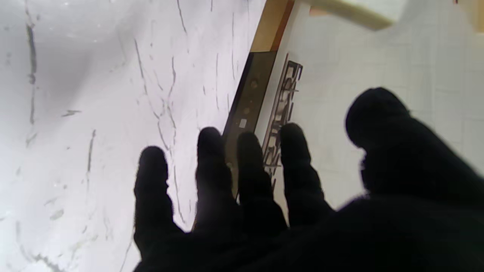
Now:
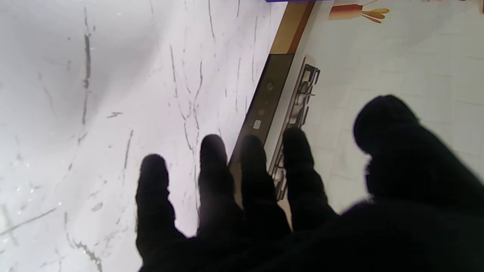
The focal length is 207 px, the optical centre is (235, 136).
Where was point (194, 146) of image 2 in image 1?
[171, 146]
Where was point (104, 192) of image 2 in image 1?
[65, 198]
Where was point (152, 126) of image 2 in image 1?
[120, 126]
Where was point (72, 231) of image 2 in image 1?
[28, 242]
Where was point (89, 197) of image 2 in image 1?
[45, 204]
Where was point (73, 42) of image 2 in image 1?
[13, 33]
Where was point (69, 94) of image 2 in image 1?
[11, 91]
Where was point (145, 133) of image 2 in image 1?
[112, 133]
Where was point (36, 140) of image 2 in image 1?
out of view
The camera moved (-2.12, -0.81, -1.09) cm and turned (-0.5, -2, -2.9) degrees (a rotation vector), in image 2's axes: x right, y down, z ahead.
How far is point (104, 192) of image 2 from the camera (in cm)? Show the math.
Same point in image 1: (65, 198)
Lens distortion: small
Corrected for the turn = (65, 198) rotated by (0.5, 2, 2.9) degrees = (74, 186)
Shift in x = 74 - 104 = -30 px
Pixels from centre = 74 - 235 = -161 px
Depth = (focal length · move right - pixels from centre · move ahead) / shift = (207 · (-2.12) - (-161) · (-1.09)) / (-30) = (-438.84 - 175.49) / (-30) = -614.33 / (-30) = 20.5 cm
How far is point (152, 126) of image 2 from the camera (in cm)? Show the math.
Same point in image 1: (120, 126)
Lens distortion: small
Corrected for the turn = (120, 126) rotated by (0.5, 2, 2.9) degrees = (130, 119)
Shift in x = 130 - 152 = -22 px
Pixels from centre = 130 - 235 = -105 px
Depth = (focal length · move right - pixels from centre · move ahead) / shift = (207 · (-2.12) - (-105) · (-1.09)) / (-22) = (-438.84 - 114.45) / (-22) = -553.29 / (-22) = 25.1 cm
